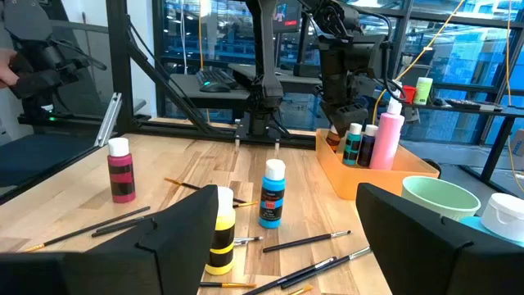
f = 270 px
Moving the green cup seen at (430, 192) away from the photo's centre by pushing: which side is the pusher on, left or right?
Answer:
left
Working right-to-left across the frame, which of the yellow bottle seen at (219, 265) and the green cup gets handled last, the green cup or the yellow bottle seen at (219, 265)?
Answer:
the yellow bottle
